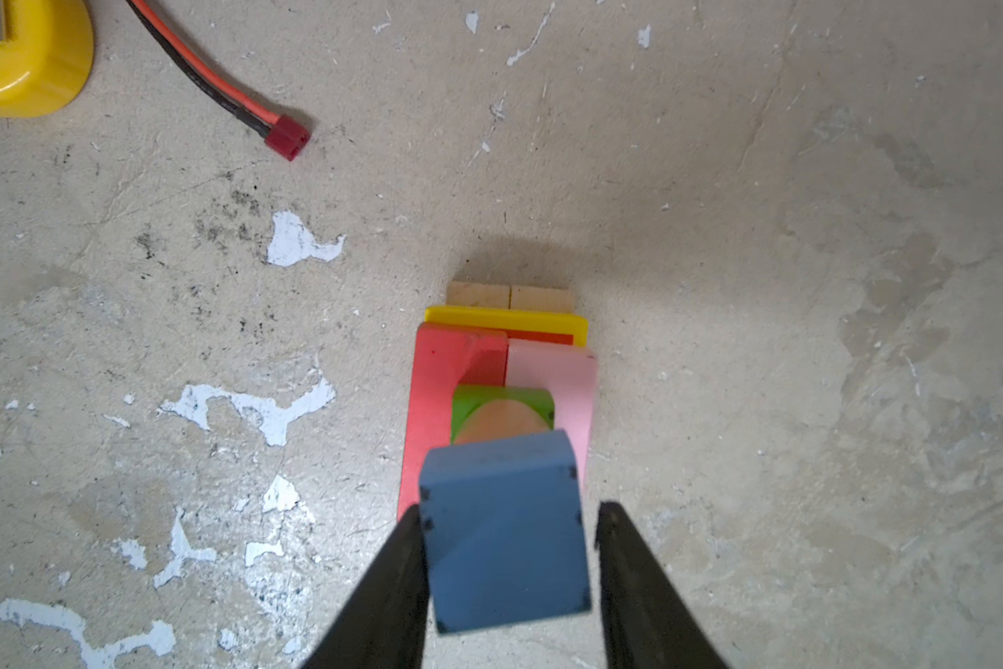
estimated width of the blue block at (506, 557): 0.029 m
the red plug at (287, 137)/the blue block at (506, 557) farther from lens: the red plug
